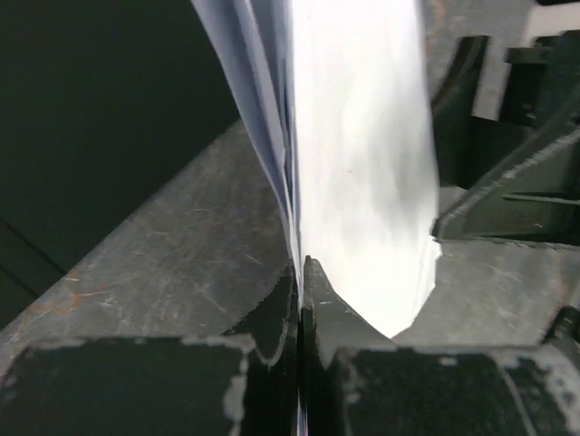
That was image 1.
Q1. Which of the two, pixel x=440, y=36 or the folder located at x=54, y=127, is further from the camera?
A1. pixel x=440, y=36

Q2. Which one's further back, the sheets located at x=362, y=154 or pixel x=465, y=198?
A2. the sheets located at x=362, y=154

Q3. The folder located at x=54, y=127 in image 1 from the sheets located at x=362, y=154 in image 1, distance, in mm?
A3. 214 mm

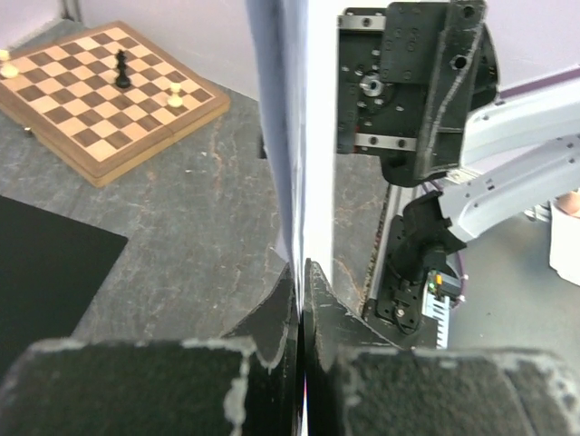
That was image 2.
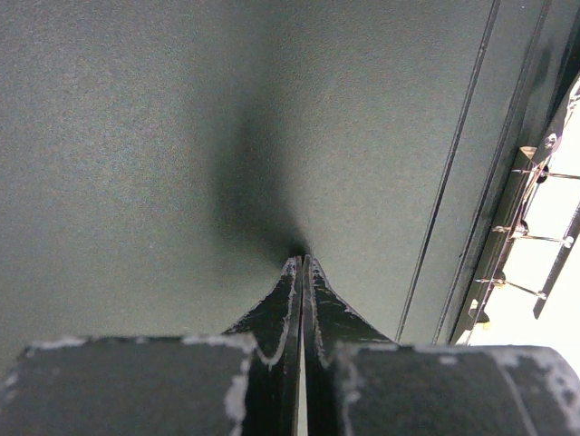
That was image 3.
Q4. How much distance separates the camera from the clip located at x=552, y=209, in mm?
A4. 154 mm

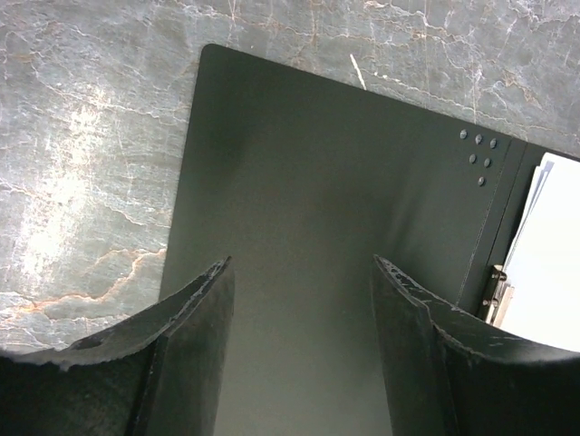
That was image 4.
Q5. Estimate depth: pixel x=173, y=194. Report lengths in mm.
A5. 234 mm

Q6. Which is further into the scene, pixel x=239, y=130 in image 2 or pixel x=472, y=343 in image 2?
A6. pixel x=239, y=130 in image 2

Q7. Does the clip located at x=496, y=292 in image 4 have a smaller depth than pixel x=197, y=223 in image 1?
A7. no

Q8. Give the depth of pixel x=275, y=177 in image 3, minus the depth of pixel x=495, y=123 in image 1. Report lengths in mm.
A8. -108 mm

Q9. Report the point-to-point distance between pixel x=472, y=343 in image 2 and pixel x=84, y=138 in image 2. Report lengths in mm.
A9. 656 mm

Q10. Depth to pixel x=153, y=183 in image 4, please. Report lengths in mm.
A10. 229 mm

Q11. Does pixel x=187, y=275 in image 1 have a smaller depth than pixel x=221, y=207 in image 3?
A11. no

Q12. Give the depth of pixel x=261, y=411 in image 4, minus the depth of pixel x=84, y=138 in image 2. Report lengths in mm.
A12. -300 mm

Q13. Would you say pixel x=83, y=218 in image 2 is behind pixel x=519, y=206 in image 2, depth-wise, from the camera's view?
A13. yes

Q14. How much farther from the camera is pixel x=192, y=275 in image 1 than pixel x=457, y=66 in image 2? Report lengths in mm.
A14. 43 mm

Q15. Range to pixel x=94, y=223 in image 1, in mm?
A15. 270 mm

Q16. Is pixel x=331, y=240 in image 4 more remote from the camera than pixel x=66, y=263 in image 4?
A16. yes

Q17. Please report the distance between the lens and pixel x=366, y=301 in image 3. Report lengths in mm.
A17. 163 mm

